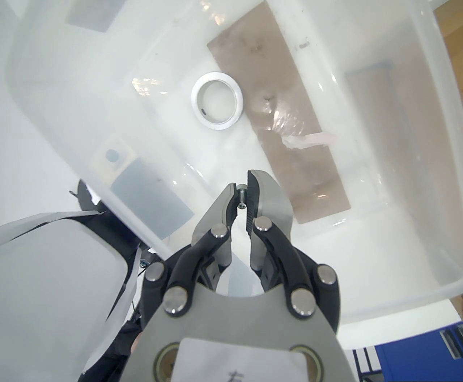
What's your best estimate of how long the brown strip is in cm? About 21.7 cm, I think.
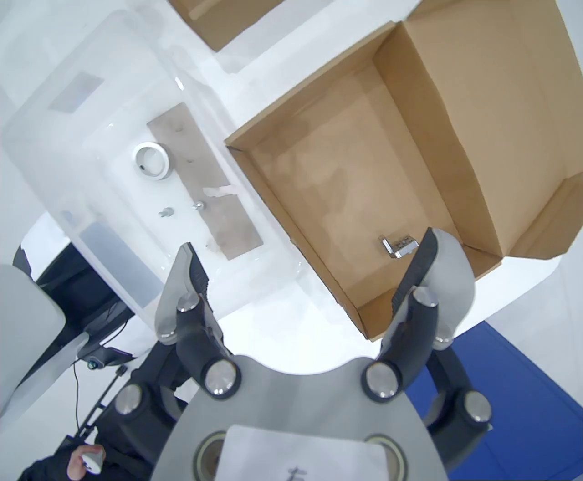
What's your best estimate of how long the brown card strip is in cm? About 21.8 cm, I think.
